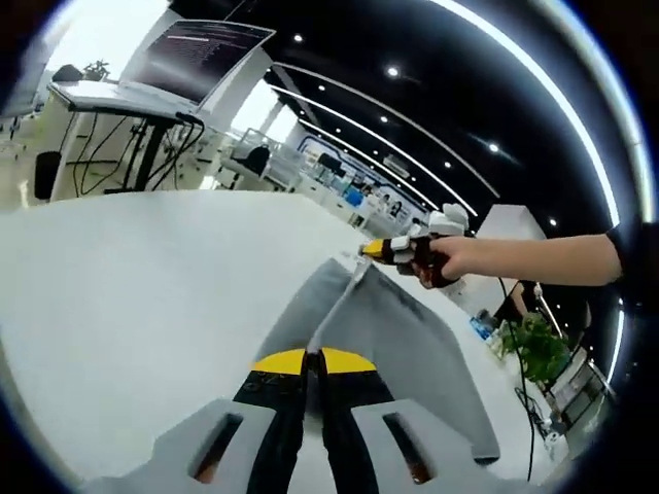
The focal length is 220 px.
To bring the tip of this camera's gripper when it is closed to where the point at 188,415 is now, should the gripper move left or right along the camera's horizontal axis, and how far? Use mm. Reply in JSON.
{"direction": "left", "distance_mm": 70}

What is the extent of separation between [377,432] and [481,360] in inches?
26.84

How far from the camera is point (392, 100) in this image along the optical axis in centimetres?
305.2

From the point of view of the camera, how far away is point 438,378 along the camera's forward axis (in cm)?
24.1

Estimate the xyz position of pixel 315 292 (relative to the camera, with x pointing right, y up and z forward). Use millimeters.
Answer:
(-8, -57, 289)

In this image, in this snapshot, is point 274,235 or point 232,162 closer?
point 274,235

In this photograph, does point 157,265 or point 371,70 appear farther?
point 371,70

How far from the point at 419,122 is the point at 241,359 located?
14.052 ft

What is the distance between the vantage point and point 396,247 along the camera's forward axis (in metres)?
0.342

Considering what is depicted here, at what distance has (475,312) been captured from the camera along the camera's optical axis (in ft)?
8.334

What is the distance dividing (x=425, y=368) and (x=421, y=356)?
0.083 ft

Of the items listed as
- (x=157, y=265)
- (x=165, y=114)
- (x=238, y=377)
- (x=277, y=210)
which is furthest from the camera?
(x=277, y=210)

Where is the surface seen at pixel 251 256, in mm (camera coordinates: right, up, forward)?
(-91, -8, 277)

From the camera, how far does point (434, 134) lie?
319.5 centimetres

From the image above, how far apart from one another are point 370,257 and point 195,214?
304mm

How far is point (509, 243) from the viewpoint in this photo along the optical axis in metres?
0.210

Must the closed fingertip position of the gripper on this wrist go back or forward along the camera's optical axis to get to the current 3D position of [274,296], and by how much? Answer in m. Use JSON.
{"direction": "forward", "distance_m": 0.109}

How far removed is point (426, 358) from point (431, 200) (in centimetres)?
622.3

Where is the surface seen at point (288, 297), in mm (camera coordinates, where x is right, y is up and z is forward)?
(-38, -55, 248)

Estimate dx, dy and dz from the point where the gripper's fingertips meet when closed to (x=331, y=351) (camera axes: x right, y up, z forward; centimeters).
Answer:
(0.7, -0.1, -2.2)

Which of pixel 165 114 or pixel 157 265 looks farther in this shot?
pixel 165 114

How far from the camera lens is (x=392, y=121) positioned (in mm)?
3906

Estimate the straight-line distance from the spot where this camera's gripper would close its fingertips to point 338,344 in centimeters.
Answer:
10.1

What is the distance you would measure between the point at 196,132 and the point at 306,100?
3.599m

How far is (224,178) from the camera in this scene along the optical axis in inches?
124.35

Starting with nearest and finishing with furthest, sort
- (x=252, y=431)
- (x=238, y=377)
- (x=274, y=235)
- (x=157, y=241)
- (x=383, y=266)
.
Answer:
(x=252, y=431) < (x=238, y=377) < (x=157, y=241) < (x=274, y=235) < (x=383, y=266)

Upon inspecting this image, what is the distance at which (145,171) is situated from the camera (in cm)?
39.4
